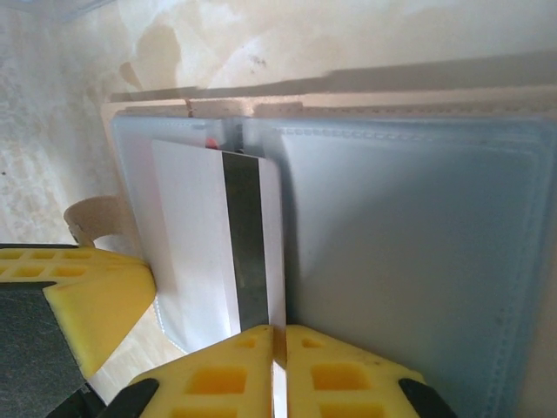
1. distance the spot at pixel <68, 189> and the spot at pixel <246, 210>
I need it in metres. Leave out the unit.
0.175
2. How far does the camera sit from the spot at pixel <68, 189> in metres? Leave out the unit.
0.210
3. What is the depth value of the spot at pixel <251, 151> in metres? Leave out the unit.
0.081
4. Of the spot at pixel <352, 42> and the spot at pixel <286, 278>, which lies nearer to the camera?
spot at pixel <352, 42>
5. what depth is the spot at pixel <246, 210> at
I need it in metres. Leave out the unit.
0.085
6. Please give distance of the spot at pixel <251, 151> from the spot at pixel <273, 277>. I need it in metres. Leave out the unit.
0.031
